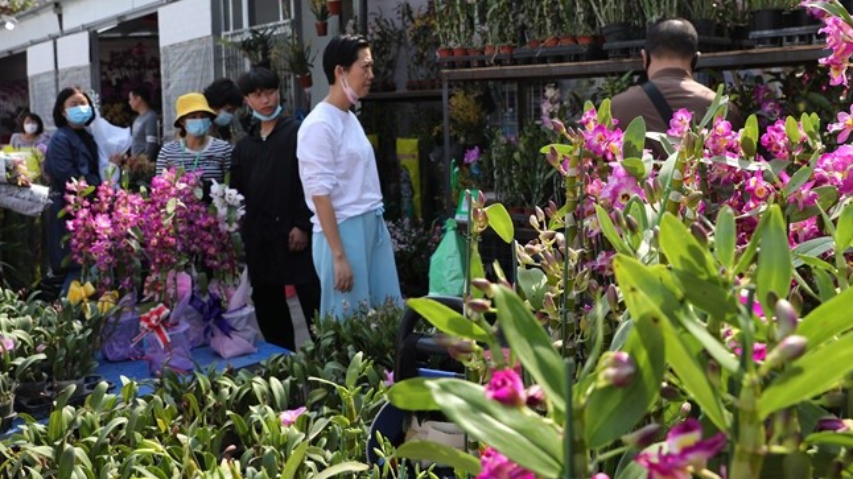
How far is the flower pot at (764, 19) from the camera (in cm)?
359.6
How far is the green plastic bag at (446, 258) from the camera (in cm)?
405.9
